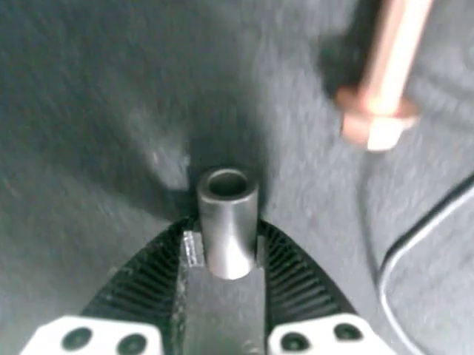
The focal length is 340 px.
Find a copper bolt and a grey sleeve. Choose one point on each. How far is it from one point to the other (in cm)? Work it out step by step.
Copper bolt: pixel (386, 67), depth ≈ 8.8 cm
Grey sleeve: pixel (229, 214), depth ≈ 10.4 cm
Gap in the image plane ≈ 5.8 cm
Depth gap = 10.4 - 8.8 = 1.6 cm
Total distance = sqrt(gap in the image plane^2 + depth gap^2) = sqrt(5.8^2 + 1.6^2) = 6.0 cm
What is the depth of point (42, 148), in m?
0.118
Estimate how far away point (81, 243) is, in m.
0.148
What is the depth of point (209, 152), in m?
0.117
